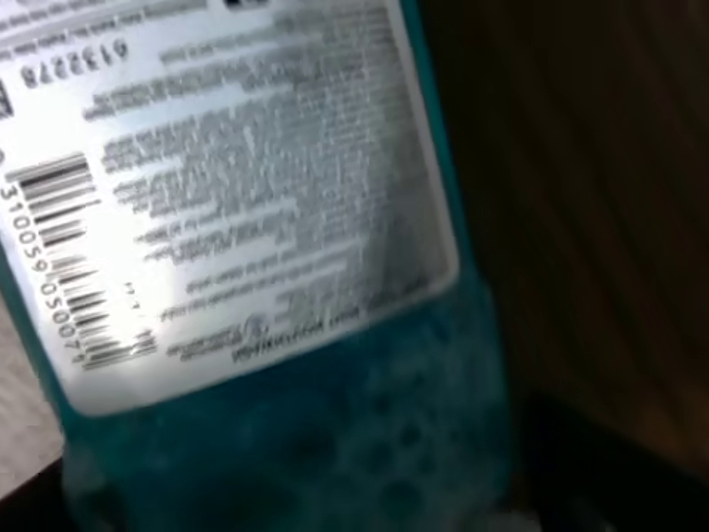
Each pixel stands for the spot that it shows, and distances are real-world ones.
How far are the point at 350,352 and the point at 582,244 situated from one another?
69mm

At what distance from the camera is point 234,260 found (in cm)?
6.5

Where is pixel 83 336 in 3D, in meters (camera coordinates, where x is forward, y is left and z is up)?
(0.063, 0.037, -0.010)

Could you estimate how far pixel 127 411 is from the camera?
0.212ft

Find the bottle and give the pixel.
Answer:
(291,429)

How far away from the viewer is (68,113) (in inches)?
2.26

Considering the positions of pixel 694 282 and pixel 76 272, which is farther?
pixel 694 282

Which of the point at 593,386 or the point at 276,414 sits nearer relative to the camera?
the point at 276,414

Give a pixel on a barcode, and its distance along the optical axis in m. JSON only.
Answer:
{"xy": [71, 266], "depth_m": 0.061}

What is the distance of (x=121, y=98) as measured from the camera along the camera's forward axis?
58 millimetres

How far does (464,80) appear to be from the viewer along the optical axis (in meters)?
0.10

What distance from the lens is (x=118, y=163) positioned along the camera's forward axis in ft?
0.20

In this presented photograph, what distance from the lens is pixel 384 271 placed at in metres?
0.07

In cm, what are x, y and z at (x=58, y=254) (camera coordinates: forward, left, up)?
(6.0, 3.9, 0.1)

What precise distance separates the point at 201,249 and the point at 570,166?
85 millimetres

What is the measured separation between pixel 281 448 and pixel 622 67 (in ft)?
0.35

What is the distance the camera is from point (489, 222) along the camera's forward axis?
0.11m
